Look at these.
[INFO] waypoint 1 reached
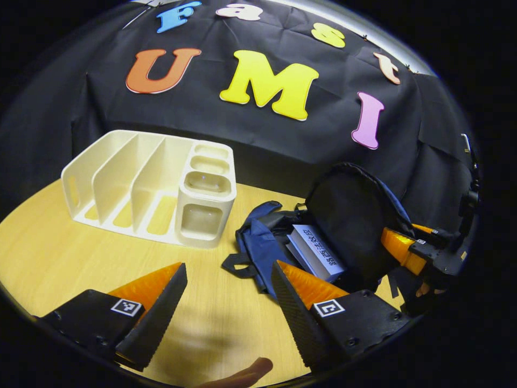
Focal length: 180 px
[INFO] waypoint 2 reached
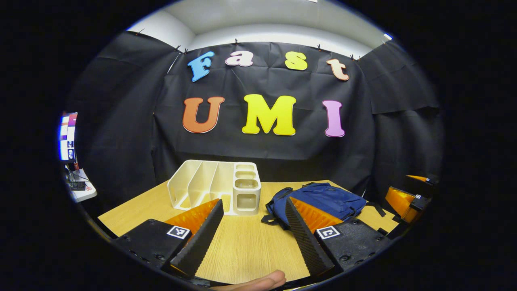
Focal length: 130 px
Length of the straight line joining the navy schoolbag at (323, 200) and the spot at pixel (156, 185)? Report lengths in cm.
That's roughly 111.1 cm.
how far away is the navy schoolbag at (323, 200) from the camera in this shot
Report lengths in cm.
Depth: 39.2 cm.
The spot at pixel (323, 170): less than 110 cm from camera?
yes
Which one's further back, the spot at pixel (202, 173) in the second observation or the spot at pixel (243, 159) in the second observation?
That would be the spot at pixel (243, 159) in the second observation.
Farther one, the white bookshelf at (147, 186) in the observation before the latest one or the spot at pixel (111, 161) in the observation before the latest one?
The white bookshelf at (147, 186) in the observation before the latest one lies farther out.
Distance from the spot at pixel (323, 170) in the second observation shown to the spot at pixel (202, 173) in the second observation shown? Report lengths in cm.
Looks like 77.5 cm.
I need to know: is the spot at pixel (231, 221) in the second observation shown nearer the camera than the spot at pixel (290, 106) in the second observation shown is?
yes
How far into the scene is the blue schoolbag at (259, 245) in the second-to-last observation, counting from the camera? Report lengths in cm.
About 33.8 cm from the camera.
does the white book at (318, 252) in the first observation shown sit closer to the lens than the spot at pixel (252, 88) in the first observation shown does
yes
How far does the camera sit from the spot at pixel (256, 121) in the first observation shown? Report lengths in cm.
Estimated at 59.5 cm.
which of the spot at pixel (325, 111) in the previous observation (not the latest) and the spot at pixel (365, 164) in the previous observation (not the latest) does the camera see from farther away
It's the spot at pixel (365, 164) in the previous observation (not the latest).
